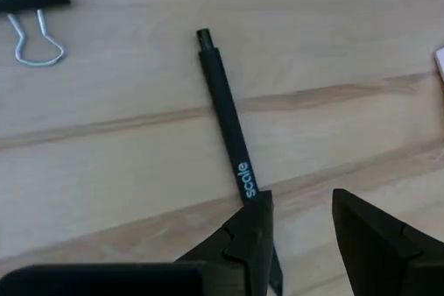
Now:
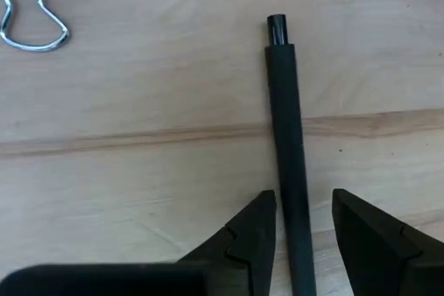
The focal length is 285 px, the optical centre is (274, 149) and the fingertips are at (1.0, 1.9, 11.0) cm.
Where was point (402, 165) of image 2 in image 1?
[321, 129]
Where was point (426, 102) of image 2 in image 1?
[331, 81]
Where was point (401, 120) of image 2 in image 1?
[314, 95]
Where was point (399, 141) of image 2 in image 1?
[316, 111]
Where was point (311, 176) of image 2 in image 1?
[254, 142]
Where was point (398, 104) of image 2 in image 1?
[309, 84]
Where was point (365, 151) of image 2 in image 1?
[292, 121]
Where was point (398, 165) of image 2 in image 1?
[318, 129]
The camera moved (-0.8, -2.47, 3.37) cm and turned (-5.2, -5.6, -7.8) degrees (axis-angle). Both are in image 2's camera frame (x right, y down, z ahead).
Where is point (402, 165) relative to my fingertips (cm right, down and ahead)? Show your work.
Same point in image 1: (321, 129)
Lens distortion: small
With the camera's turn undone = (321, 129) rotated by (5.2, 5.6, 7.8) degrees = (355, 111)
Disparity in y = 111 - 165 = -54 px
Pixels from centre = 111 - 149 = -38 px
Depth = (focal length * move down - pixels from centre * move ahead) / disparity = (285 * (-2.47) - (-38) * 3.37) / (-54) = (-703.95 - (-128.06)) / (-54) = -575.89 / (-54) = 10.7 cm
Right of the camera = (x - centre x) * depth / focal length = (402 - 274) * 10.7 / 285 = 4.8 cm
Down from the camera = (y - centre y) * depth / focal length = (165 - 149) * 10.7 / 285 = 0.6 cm
Offset = (right, down, depth) - fingertips = (4.8, 0.6, 10.7) - (1.0, 1.9, 11.0) = (3.8, -1.3, -0.3) cm
Between the fingers? maybe
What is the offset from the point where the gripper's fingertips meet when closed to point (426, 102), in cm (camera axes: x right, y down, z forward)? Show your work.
Same point in image 1: (331, 81)
Lens distortion: small
With the camera's turn undone = (331, 81) rotated by (5.2, 5.6, 7.8) degrees = (374, 62)
Disparity in x = 374 - 426 = -52 px
Pixels from centre = 374 - 274 = 100 px
Depth = (focal length * move right - pixels from centre * move ahead) / disparity = (285 * (-0.8) - 100 * 3.37) / (-52) = (-228 - 337) / (-52) = -565 / (-52) = 10.9 cm
Right of the camera = (x - centre x) * depth / focal length = (426 - 274) * 10.9 / 285 = 5.8 cm
Down from the camera = (y - centre y) * depth / focal length = (102 - 149) * 10.9 / 285 = -1.8 cm
Offset = (right, down, depth) - fingertips = (5.8, -1.8, 10.9) - (1.0, 1.9, 11.0) = (4.8, -3.7, -0.1) cm
Between the fingers? no
